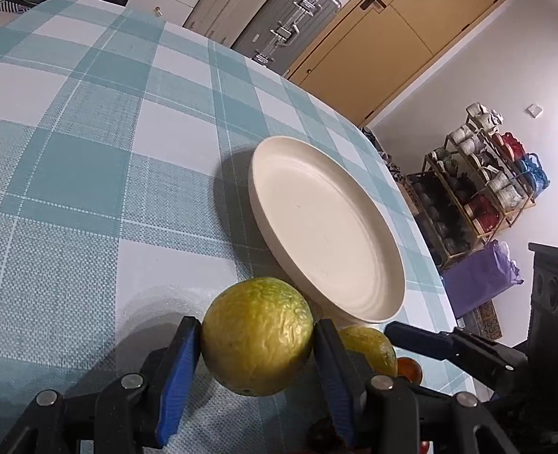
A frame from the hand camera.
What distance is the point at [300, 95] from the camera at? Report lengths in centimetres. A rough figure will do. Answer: ~62 cm
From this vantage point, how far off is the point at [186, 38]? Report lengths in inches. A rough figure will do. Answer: ~17 in
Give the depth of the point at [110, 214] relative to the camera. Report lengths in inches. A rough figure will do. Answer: ~7 in
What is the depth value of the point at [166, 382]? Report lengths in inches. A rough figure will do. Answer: ~3 in
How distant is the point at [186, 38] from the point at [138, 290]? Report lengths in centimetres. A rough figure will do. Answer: ~48 cm
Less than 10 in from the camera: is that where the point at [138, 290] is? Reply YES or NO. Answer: YES
